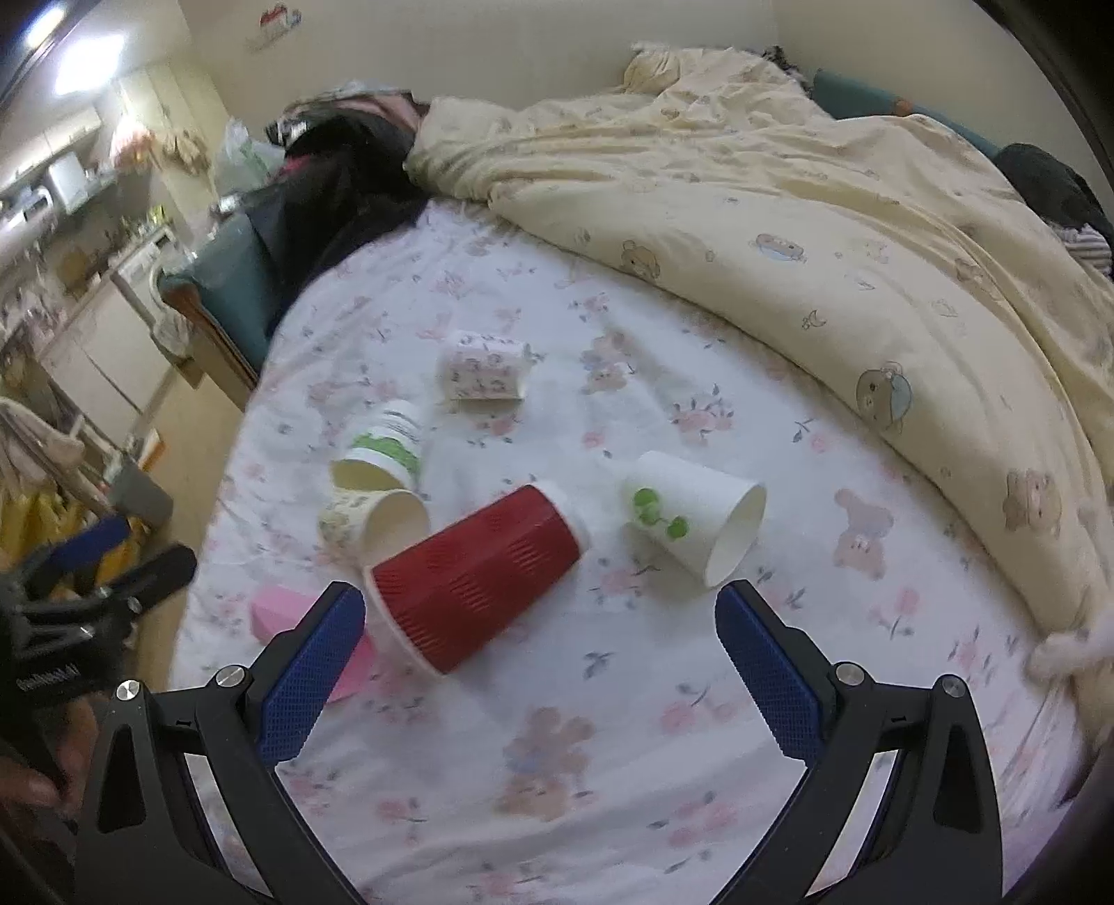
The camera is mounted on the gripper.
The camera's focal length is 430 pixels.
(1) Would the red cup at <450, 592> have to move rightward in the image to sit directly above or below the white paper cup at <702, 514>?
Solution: Yes.
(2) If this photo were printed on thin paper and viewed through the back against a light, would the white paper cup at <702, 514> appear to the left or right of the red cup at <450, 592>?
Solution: Left.
